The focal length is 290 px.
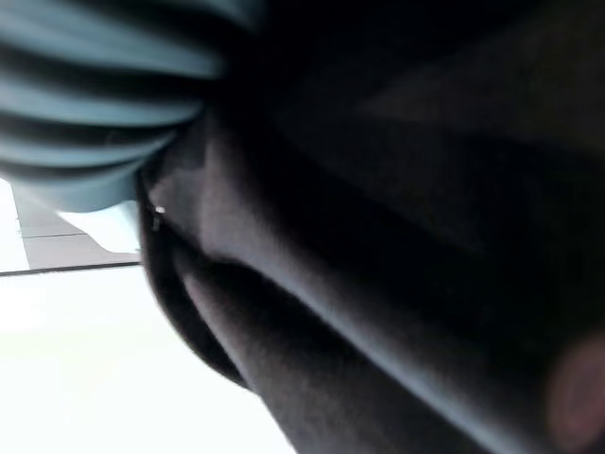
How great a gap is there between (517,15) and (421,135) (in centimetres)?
2.9

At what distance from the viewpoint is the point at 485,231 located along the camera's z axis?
5.7 centimetres

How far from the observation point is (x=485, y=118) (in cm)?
5.9

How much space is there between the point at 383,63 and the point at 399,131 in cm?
1.5

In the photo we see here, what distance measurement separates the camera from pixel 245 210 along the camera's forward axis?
0.197 ft

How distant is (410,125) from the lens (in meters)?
0.061

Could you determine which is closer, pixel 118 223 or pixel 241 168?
pixel 241 168

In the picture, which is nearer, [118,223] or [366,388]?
[366,388]

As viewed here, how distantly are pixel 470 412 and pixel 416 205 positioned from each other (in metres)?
0.038

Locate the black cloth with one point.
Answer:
[398,236]

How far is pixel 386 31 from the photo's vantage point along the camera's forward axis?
62 millimetres

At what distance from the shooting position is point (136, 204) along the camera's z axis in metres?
0.088

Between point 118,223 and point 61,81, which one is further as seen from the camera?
point 118,223

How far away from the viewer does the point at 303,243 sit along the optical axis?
0.183ft

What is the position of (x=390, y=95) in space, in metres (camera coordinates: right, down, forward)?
(0.021, -0.031, 0.062)

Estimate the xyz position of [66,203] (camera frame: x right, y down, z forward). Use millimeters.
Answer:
(-61, -9, 77)

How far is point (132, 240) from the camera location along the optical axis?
103 millimetres
